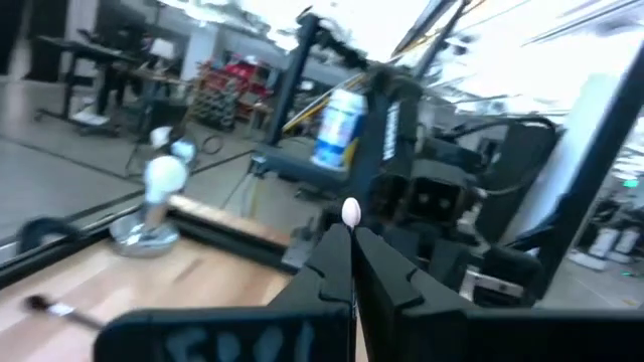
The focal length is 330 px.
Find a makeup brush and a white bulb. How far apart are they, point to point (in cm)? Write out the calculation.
Makeup brush: at (36, 302), depth ~ 35.9 cm
White bulb: at (166, 170), depth ~ 49.6 cm
Difference in the image plane ~ 17.1 cm
Depth difference = 49.6 - 35.9 = 13.7 cm
Distance = sqrt(difference in the image plane**2 + depth difference**2) = sqrt(17.1**2 + 13.7**2) = 21.9 cm
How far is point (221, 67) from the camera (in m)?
4.767
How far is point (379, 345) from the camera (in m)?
0.072
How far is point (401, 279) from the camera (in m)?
0.070
